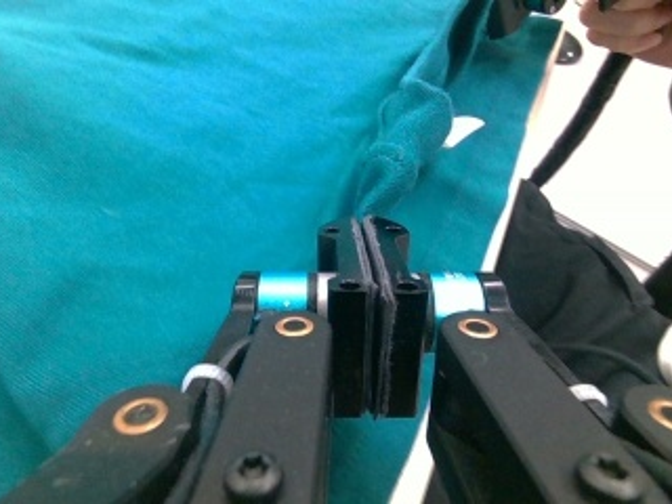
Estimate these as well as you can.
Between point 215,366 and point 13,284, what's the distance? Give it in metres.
0.090 metres

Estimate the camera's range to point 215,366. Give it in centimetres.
7.1 centimetres

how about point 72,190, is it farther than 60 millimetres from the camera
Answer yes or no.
Yes

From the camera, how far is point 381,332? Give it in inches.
3.4 inches

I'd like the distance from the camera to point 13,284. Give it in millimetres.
124 millimetres

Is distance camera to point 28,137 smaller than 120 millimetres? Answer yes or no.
No

